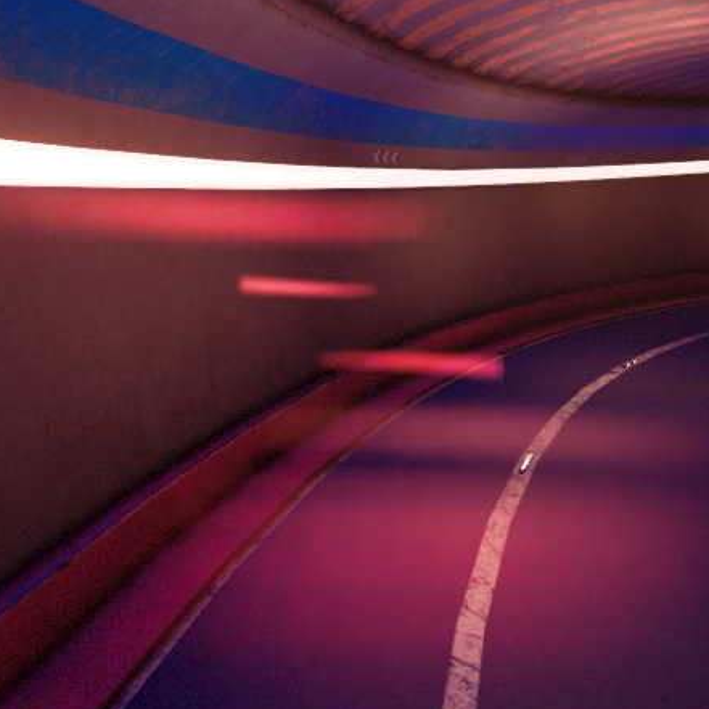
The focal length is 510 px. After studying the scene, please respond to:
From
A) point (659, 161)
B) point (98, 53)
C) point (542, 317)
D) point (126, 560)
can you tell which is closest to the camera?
point (98, 53)

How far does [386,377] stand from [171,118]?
1265cm

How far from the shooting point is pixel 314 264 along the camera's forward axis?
17177mm

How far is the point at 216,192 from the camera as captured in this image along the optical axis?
1310 centimetres

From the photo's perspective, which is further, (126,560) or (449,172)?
(449,172)

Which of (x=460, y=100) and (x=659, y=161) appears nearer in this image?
(x=460, y=100)

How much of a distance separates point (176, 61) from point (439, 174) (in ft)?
49.8

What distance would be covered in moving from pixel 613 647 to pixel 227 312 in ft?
35.9

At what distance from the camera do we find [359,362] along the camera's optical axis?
19457 millimetres

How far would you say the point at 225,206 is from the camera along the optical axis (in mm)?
13438

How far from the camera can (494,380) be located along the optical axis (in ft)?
67.9

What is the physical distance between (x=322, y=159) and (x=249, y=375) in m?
7.33

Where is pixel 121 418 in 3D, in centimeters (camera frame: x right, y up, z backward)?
(-494, -132, -1098)

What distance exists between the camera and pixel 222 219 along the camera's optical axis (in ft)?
44.0

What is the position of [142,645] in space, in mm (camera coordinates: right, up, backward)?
(-3560, -4831, -8963)

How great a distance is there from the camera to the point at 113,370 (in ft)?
35.1

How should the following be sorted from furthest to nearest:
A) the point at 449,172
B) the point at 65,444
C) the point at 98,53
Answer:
1. the point at 449,172
2. the point at 65,444
3. the point at 98,53

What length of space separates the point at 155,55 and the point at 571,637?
1261cm

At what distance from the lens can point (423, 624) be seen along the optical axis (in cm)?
915

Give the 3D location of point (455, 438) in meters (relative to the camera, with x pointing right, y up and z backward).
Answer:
(3.09, -2.49, -15.96)

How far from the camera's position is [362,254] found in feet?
63.7

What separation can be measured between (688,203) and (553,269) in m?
11.3

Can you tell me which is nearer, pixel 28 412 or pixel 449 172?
pixel 28 412
